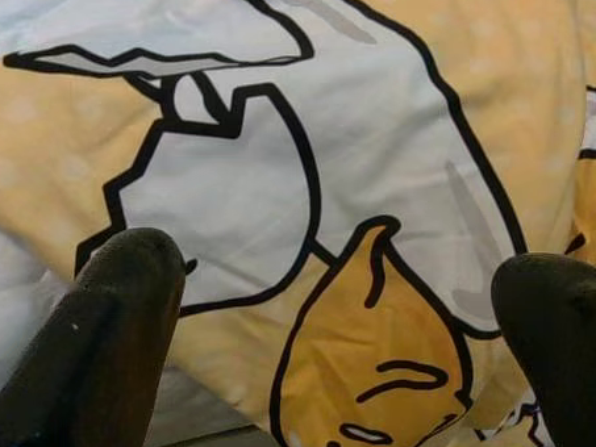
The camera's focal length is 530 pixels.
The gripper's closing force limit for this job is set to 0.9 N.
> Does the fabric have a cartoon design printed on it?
Yes, the fabric is printed with a cartoon design.
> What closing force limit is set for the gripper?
The closing force limit is set to 0.9 N.
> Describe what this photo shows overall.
Two dark gripper fingers reach in from the lower left and lower right over a piece of wrinkled fabric. The fabric is printed with a cartoon in white and yellow with thick black outlines, including an orange-yellow teardrop shape with a simple face.
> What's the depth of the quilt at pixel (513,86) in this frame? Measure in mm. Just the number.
264
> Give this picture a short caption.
Gripper fingers above cartoon-print fabric
